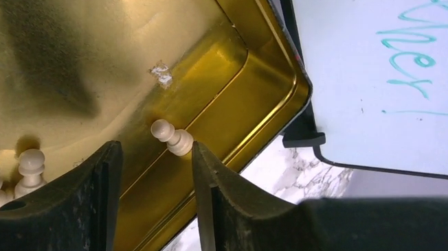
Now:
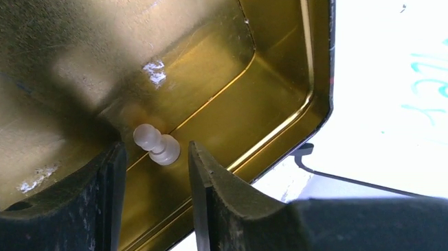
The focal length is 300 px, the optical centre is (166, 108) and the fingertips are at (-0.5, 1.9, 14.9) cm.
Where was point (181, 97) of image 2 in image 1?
[189, 95]
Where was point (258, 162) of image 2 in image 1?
[256, 142]
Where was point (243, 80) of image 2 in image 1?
[241, 76]
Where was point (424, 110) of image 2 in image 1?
[411, 82]
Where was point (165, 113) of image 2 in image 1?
[177, 110]
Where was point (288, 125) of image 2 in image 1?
[281, 107]
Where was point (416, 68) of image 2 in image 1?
[387, 44]
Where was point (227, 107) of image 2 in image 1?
[230, 101]
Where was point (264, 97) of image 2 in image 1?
[259, 87]
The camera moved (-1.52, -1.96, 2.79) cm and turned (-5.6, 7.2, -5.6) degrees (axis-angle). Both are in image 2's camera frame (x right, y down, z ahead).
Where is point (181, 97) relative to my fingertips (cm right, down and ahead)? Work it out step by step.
Match in image 1: (189, 95)
Lens distortion: small
With the camera's turn undone = (189, 95) rotated by (5.6, -7.2, 5.6) degrees = (154, 66)
Parallax in y = 66 - 97 = -31 px
Pixels from centre = 66 - 108 = -42 px
Depth = (focal length * move down - pixels from centre * move ahead) / parallax = (300 * (-1.96) - (-42) * 2.79) / (-31) = (-588 - (-117.18)) / (-31) = -470.82 / (-31) = 15.2 cm
Right of the camera = (x - centre x) * depth / focal length = (181 - 166) * 15.2 / 300 = 0.8 cm
Down from the camera = (y - centre y) * depth / focal length = (97 - 108) * 15.2 / 300 = -0.6 cm
Offset = (right, down, depth) - fingertips = (0.8, -0.6, 15.2) - (-0.5, 1.9, 14.9) = (1.3, -2.5, 0.3) cm
Would the fingertips close on that exact spot? no
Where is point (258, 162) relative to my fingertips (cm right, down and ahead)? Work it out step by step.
Match in image 1: (256, 142)
Lens distortion: small
With the camera's turn undone = (256, 142) rotated by (5.6, -7.2, 5.6) degrees = (214, 118)
Parallax in x = 214 - 258 = -44 px
Pixels from centre = 214 - 166 = 48 px
Depth = (focal length * move right - pixels from centre * move ahead) / parallax = (300 * (-1.52) - 48 * 2.79) / (-44) = (-456 - 133.92) / (-44) = -589.92 / (-44) = 13.4 cm
Right of the camera = (x - centre x) * depth / focal length = (258 - 166) * 13.4 / 300 = 4.1 cm
Down from the camera = (y - centre y) * depth / focal length = (162 - 108) * 13.4 / 300 = 2.4 cm
Offset = (right, down, depth) - fingertips = (4.1, 2.4, 13.4) - (-0.5, 1.9, 14.9) = (4.6, 0.5, -1.5) cm
Would the fingertips close on that exact spot? maybe
